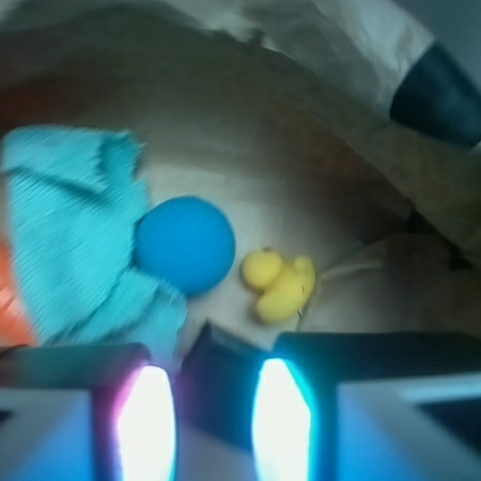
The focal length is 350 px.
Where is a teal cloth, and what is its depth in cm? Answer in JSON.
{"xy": [79, 203], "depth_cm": 14.8}
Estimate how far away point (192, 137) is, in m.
0.170
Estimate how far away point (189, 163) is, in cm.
17.6
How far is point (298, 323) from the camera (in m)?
0.175
